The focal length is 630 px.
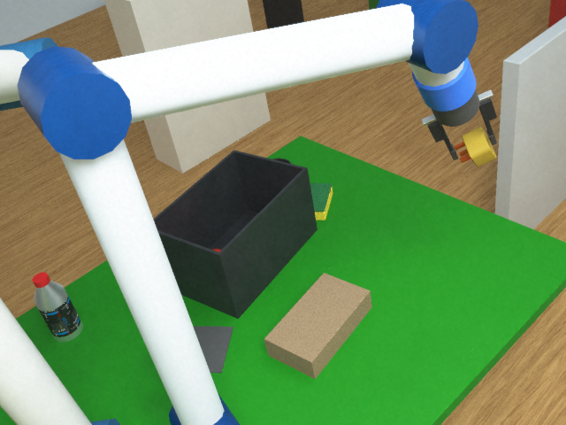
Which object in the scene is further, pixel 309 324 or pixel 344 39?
pixel 309 324

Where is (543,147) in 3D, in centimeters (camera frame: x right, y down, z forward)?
(92.9, -23.2, 227.9)

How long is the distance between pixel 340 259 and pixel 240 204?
29.7cm

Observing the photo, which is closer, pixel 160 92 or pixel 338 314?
pixel 160 92

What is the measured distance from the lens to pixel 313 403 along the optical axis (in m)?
1.08

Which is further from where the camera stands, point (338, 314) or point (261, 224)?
point (261, 224)

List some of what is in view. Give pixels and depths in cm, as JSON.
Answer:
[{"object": "bottle", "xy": [56, 308], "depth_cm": 123.1}, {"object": "plug", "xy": [477, 147], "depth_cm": 92.6}, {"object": "box", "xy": [318, 324], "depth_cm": 115.0}]

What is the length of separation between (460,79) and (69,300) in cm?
87.6

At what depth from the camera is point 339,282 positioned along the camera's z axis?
4.022ft

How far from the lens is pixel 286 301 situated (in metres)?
1.27

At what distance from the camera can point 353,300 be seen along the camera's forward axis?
3.883 ft

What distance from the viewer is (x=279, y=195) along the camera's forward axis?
1.27m

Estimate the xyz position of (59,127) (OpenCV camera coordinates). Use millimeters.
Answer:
(-194, -74, 548)

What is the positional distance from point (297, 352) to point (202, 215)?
0.42 m

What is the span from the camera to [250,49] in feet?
2.04

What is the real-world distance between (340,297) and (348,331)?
0.07 metres

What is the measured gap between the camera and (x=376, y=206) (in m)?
1.47

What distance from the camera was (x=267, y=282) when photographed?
1.31 meters
